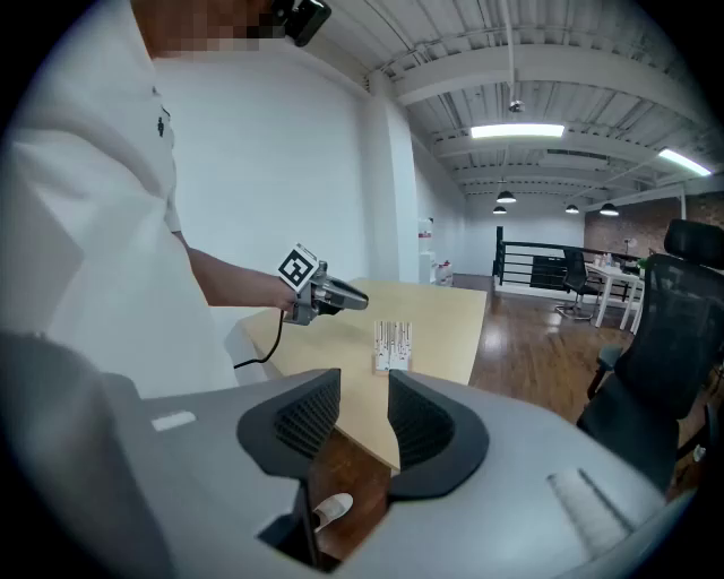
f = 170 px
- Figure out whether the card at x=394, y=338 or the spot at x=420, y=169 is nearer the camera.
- the card at x=394, y=338
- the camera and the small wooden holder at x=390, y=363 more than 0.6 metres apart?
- no
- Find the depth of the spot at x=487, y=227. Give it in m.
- 4.500 metres
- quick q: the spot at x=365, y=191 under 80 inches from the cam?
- yes
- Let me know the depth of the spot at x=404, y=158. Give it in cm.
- 144.3 centimetres
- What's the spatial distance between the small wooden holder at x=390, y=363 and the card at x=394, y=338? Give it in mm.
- 68 millimetres
